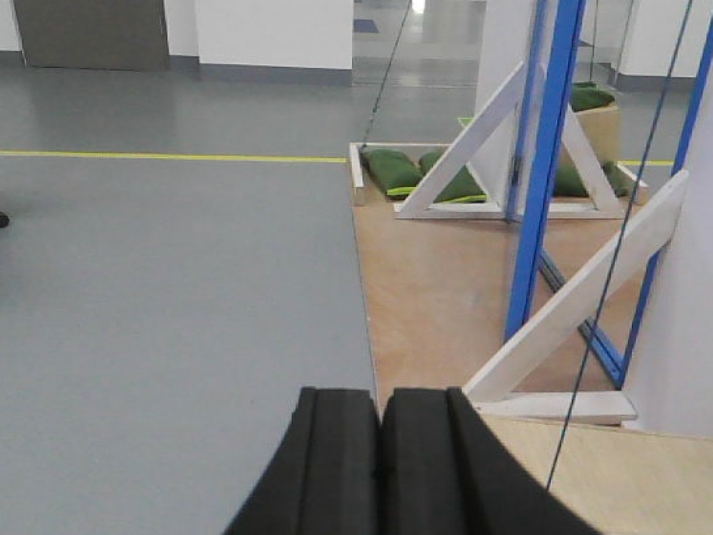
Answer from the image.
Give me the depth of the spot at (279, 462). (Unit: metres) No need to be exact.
The spot at (279, 462) sits about 0.10 m away.
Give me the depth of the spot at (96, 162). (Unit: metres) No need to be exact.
The spot at (96, 162) sits about 2.91 m away.
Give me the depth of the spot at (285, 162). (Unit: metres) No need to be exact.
The spot at (285, 162) sits about 2.99 m away.
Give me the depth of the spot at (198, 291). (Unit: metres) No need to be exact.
The spot at (198, 291) sits about 1.97 m away.
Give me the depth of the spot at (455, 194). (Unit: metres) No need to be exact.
The spot at (455, 194) sits about 2.53 m away.
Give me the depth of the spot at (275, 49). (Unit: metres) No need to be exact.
The spot at (275, 49) sits about 4.24 m away.
